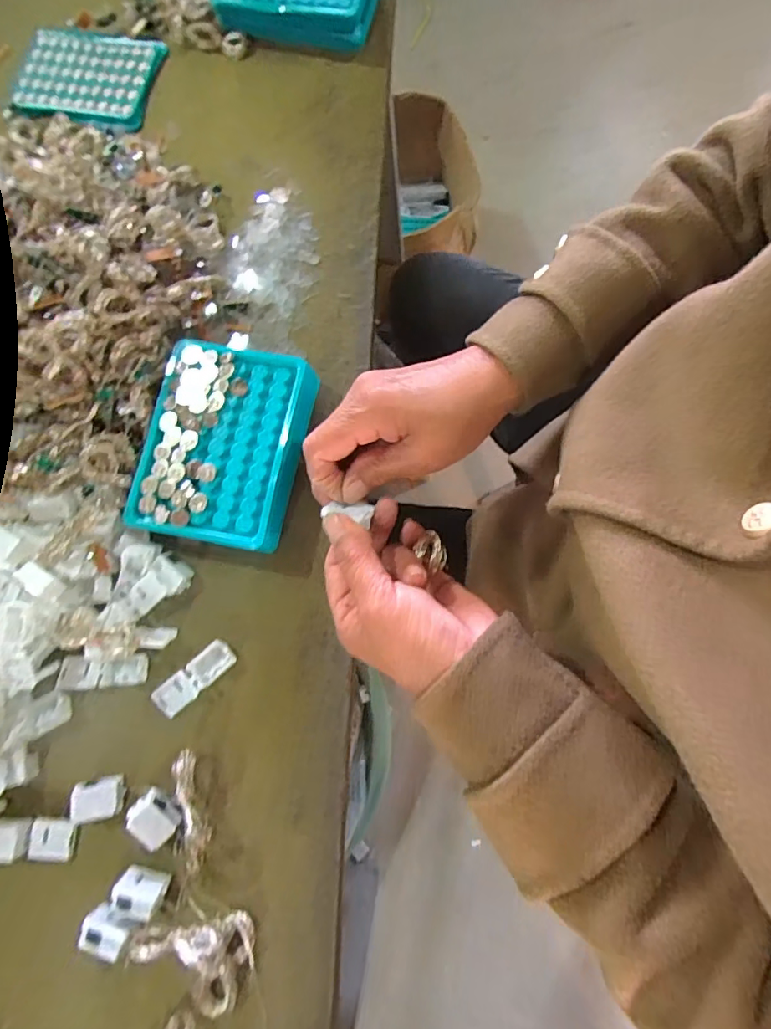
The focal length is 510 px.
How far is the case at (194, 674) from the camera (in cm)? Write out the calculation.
Edge pixels: (156, 708), (230, 647)
Physical size ≈ 6.2 cm
Apparent size = sqrt((230 - 156)^2 + (708 - 647)^2) = 96 px
Depth = focal length * physical size / apparent size = 510 * 6.2 / 96 = 32.9 cm
